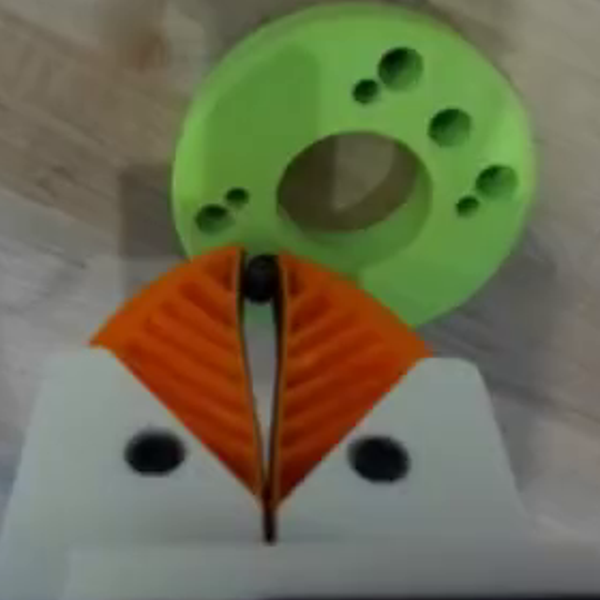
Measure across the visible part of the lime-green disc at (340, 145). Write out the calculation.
Physical size ~ 8.4 cm
Edges: (196, 99), (529, 205)
Size in the image = sqrt((529 - 196)**2 + (205 - 99)**2) = 349 px
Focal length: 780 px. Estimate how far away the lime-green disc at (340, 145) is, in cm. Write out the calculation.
Depth = focal length * physical size / size in the image = 780 * 8.4 / 349 = 18.8 cm
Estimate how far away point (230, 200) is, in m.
0.192
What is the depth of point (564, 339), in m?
0.237
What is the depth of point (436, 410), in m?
0.129
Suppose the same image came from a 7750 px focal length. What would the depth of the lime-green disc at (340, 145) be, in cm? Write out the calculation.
Depth = focal length * physical size / size in the image = 7750 * 8.4 / 349 = 186.5 cm
